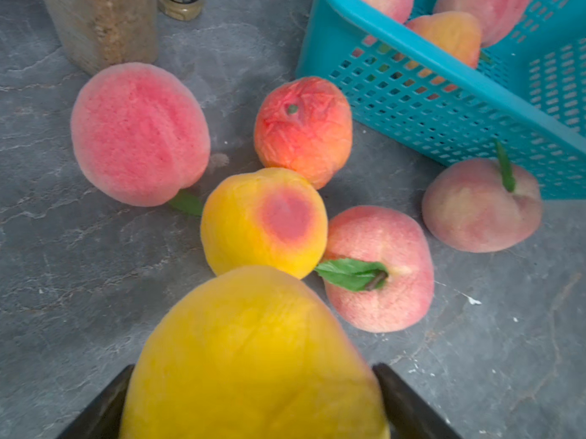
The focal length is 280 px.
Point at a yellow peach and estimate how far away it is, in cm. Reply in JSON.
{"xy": [255, 377], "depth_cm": 6.7}
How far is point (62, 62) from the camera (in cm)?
20.1
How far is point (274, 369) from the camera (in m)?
0.068
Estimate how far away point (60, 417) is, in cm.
16.1
